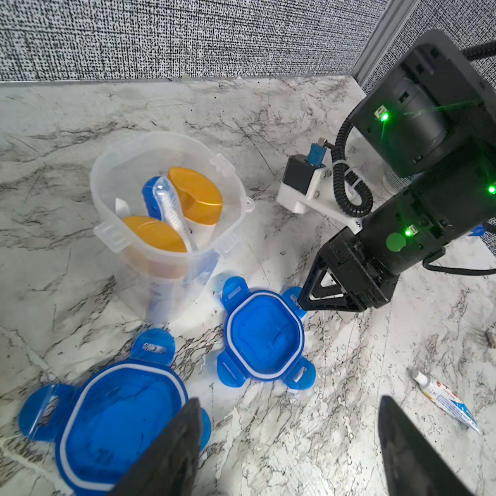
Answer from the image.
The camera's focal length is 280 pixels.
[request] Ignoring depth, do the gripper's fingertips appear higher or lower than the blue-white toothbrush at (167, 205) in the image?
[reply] In the image, the gripper's fingertips appear lower than the blue-white toothbrush at (167, 205).
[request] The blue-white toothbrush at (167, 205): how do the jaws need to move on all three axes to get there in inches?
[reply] You'd move 2.7 inches left, 1.5 inches up and 3.6 inches forward.
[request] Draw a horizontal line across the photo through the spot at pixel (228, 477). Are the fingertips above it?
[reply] Yes.
